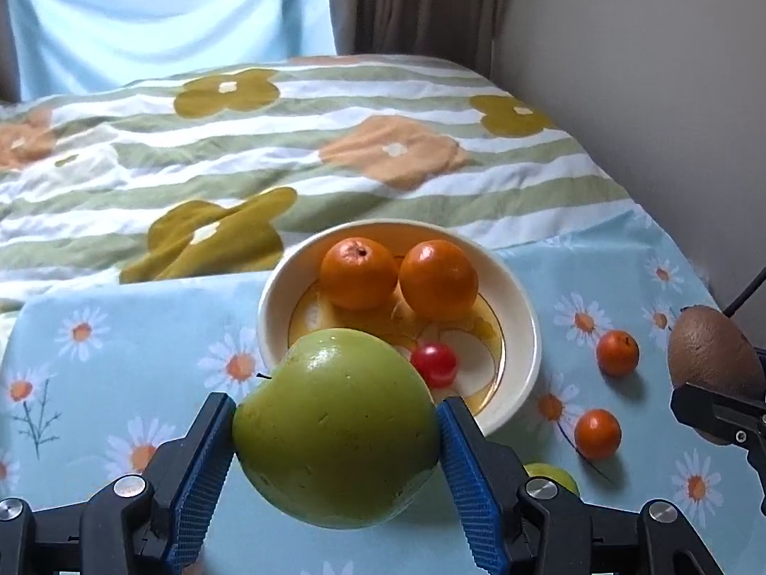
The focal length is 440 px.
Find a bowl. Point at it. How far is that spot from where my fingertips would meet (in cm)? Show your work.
Where the fingertips would meet: at (336, 405), depth ≈ 13.1 cm
Bowl: at (503, 310), depth ≈ 32.4 cm
Ahead = object depth - fingertip depth = 32.4 - 13.1 = 19.3 cm
Right of the fingertips ≈ 12.9 cm
Down from the fingertips ≈ -2.0 cm
Total distance = sqrt(ahead^2 + right^2 + down^2) = sqrt(19.3^2 + 12.9^2 + (-2.0)^2) = 23.3 cm
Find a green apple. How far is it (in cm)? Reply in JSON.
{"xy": [338, 441], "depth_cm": 9.4}
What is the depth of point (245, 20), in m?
1.247
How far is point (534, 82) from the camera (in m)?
1.139
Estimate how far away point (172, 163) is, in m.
0.800
